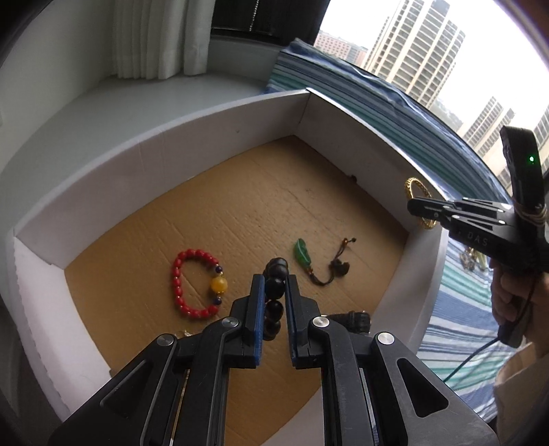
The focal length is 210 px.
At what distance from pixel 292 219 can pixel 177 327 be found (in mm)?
189

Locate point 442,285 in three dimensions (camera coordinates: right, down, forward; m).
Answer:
(0.313, 0.108, 0.285)

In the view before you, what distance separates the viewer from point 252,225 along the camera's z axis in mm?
256

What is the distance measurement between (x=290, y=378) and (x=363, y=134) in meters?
0.346

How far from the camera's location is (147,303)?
17.8 centimetres

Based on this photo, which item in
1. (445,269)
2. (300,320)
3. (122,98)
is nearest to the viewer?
(300,320)

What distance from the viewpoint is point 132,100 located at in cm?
37.1

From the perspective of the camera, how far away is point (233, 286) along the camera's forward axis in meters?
0.211

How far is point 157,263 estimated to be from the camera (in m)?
0.201

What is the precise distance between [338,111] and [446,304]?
39.0 cm

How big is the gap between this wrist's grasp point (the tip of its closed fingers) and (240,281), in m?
0.094

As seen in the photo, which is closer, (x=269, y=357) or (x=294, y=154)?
(x=269, y=357)

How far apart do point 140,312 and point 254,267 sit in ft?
0.437

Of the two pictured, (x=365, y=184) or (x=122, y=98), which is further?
(x=122, y=98)

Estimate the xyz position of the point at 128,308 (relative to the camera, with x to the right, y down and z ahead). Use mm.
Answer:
(-147, 83, 168)

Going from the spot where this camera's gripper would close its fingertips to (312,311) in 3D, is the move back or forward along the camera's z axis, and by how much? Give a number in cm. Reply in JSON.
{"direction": "back", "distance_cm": 4.6}

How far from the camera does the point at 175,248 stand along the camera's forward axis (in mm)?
216

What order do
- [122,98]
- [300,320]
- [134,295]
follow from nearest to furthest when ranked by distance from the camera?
[300,320]
[134,295]
[122,98]

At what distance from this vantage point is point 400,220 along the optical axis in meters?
0.323

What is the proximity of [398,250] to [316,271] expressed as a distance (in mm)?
159

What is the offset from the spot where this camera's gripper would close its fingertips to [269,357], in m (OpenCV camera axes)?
(-0.003, 0.094, 0.050)

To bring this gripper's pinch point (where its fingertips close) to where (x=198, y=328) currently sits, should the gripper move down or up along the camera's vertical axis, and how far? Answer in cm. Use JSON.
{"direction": "down", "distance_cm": 6.3}

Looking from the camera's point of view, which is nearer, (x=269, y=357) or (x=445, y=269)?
(x=269, y=357)

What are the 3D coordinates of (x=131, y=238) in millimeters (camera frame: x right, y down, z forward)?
(-163, 13, 207)

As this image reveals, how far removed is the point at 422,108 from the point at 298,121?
19.34 inches

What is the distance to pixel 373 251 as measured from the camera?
0.918 ft

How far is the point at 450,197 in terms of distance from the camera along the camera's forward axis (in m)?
0.465
